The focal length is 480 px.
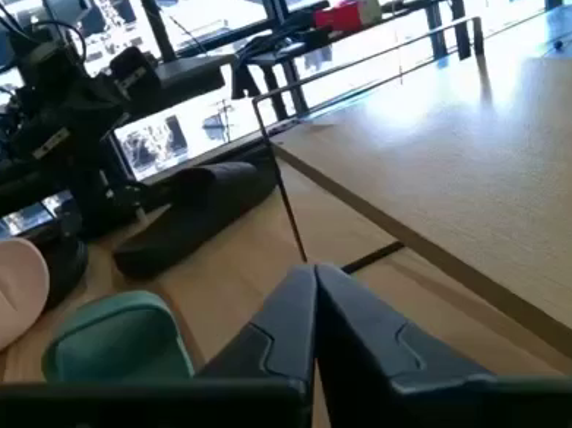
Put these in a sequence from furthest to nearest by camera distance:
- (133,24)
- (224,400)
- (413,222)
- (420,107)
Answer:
1. (133,24)
2. (420,107)
3. (413,222)
4. (224,400)

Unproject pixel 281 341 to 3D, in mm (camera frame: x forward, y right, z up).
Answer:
(69, -1, -18)

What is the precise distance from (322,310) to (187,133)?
332.1cm

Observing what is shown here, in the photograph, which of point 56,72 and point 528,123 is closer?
point 528,123

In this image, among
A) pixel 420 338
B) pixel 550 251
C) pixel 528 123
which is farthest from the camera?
pixel 528 123

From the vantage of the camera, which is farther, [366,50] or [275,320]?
[366,50]

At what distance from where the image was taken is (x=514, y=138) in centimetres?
24.1

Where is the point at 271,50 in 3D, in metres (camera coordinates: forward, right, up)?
(2.643, -0.083, 0.925)

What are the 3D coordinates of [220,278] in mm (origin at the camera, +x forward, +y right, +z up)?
(496, -69, -67)

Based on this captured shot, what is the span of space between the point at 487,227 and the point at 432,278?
235 mm

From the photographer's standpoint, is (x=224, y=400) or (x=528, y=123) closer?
(x=224, y=400)

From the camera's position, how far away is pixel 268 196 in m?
0.652

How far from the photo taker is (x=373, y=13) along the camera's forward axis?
8.536ft

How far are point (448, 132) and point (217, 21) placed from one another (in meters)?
3.675

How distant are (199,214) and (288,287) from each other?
50.7 centimetres

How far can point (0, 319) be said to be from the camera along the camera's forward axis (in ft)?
1.562

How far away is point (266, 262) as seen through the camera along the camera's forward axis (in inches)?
19.67

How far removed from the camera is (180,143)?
3284mm

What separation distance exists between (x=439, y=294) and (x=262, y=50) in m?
2.533

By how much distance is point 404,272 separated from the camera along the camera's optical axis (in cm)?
42.0

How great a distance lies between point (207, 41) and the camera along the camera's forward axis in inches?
141.71

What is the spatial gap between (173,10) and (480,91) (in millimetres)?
3573

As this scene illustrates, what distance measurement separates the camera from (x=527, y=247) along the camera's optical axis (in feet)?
0.525
